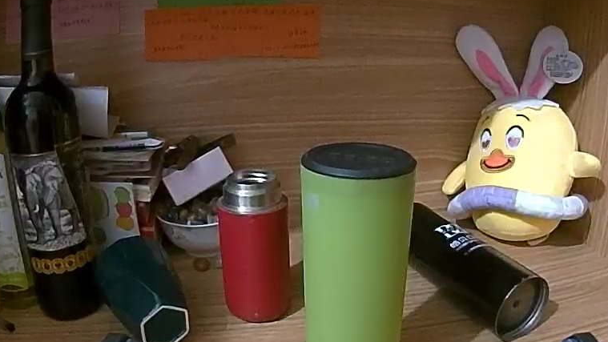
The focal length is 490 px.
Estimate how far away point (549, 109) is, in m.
0.556
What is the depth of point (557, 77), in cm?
57.4
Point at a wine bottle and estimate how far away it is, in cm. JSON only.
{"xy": [41, 122], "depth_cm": 34.1}
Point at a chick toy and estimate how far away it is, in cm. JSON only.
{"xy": [517, 174], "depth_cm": 54.1}
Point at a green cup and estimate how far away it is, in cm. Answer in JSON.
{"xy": [357, 188], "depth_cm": 25.3}
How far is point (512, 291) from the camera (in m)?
0.384
